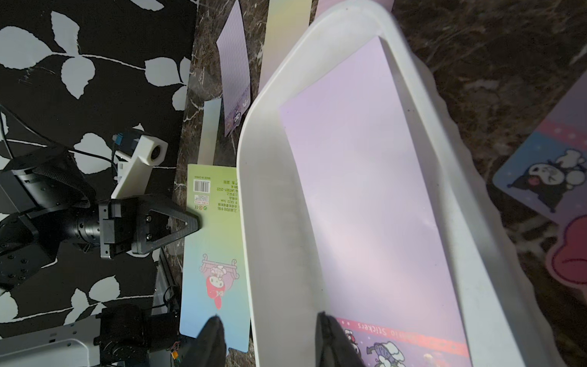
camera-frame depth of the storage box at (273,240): 22 cm
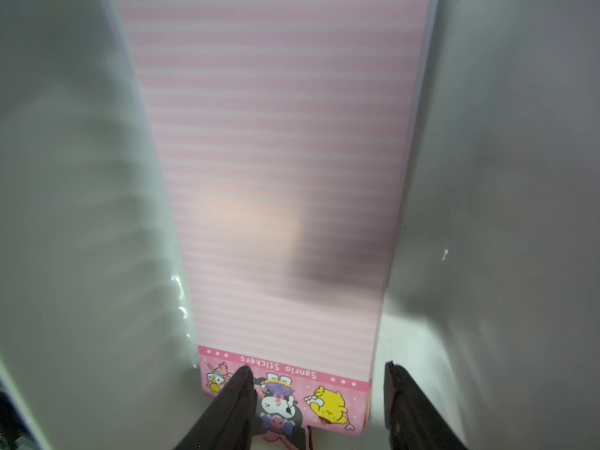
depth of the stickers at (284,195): 10 cm
